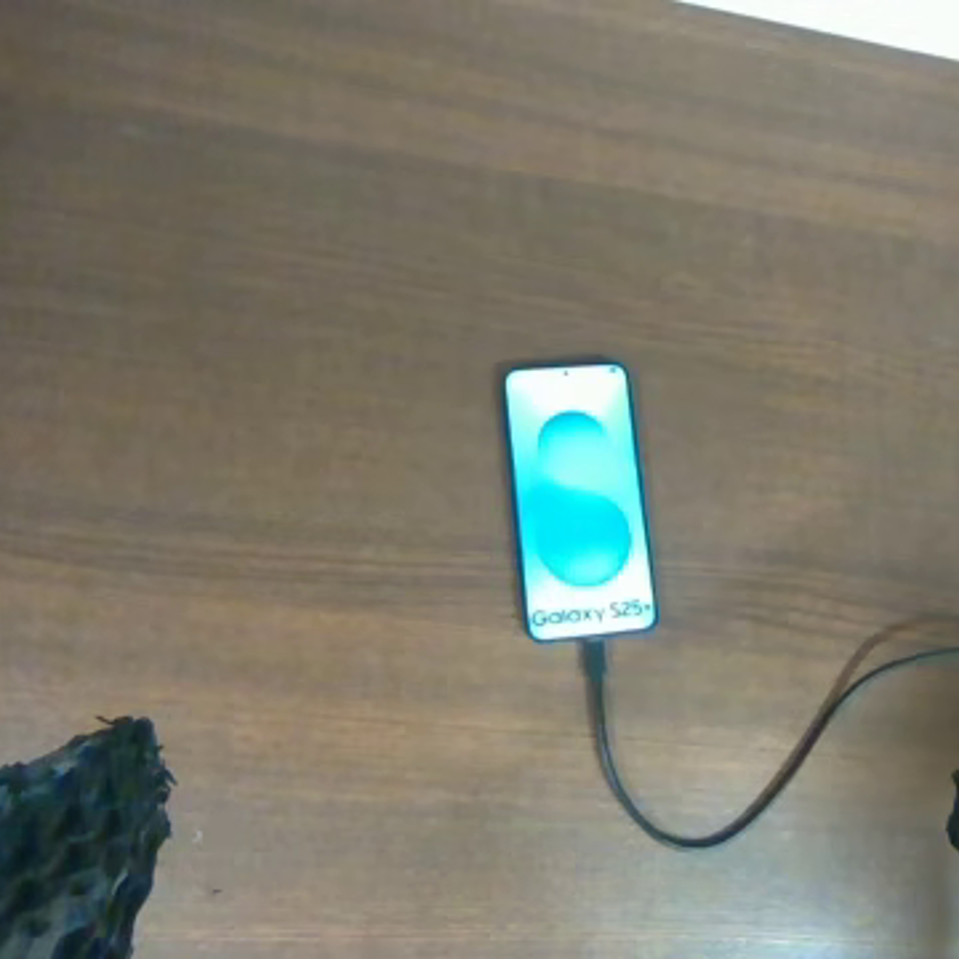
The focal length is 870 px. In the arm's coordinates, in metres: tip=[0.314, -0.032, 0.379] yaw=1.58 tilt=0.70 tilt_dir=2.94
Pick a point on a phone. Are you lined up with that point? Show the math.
Phone: at (584, 544)
Where the gripper would land if lowered vertically: (444, 697)
Error right in the picture ≈ 0.075 m
Error up in the picture ≈ 0.086 m
Picture right, in the arm's axes = (cos(yaw), sin(yaw)) = (cos(1.58), sin(1.58)) = (-0.009, 1.000)
Picture up, in the arm's axes = (-sin(yaw), cos(yaw)) = (-1.000, -0.009)
Move = error right × picture right + error up × picture up = 0.075 × (-0.009, 1.000) + 0.086 × (-1.000, -0.009) = (-0.087, 0.074) m
Target = tip + move = (0.314, -0.032) + (-0.087, 0.074) = (0.227, 0.042) m
Distance to move = √((-0.087)² + 0.074²) = 0.114 m
Lined up (within 0.02 m)? 0.114 ≥ 0.02, so no
